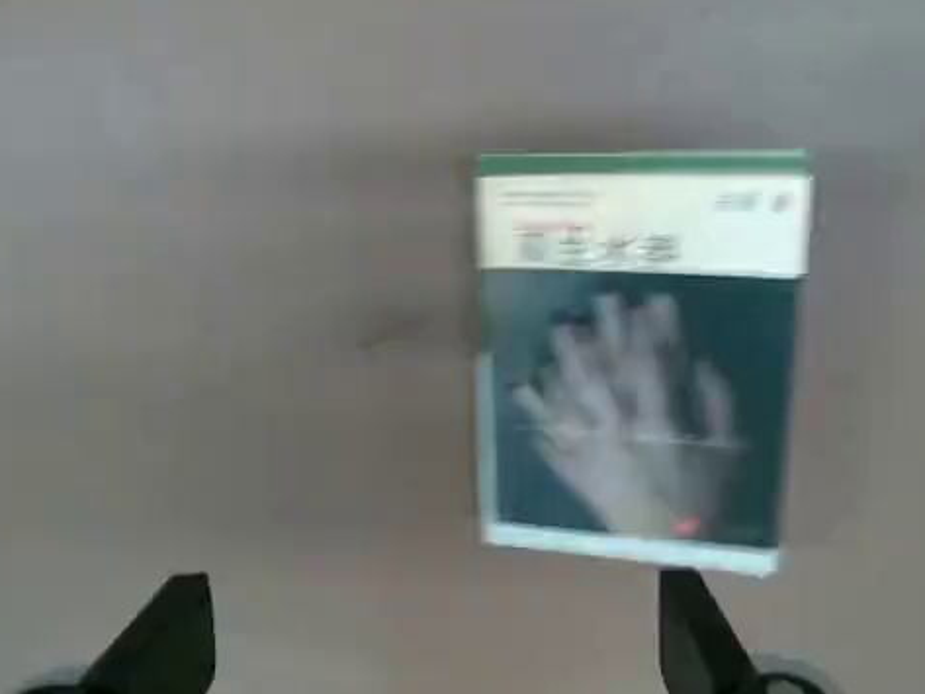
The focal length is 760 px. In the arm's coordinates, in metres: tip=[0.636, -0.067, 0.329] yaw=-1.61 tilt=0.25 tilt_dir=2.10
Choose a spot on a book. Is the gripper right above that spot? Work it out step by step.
Book: at (642, 362)
Going straight down, the gripper lands at: (574, 286)
Gap right in the image ≈ 0.038 m
Gap up in the image ≈ -0.043 m
Image right, in the arm's axes = (cos(yaw), sin(yaw)) = (cos(-1.61), sin(-1.61)) = (-0.039, -0.999)
Image up, in the arm's axes = (-sin(yaw), cos(yaw)) = (0.999, -0.039)
Move = gap right * image right + gap up * image up = 0.038 * (-0.039, -0.999) + (-0.043) * (0.999, -0.039) = (-0.044, -0.036) m
New position = tip + move = (0.636, -0.067) + (-0.044, -0.036) = (0.592, -0.103) m
Length of the move = sqrt((-0.044)^2 + (-0.036)^2) = 0.057 m
Lined up (within 0.02 m)? 0.057 >= 0.02, so no
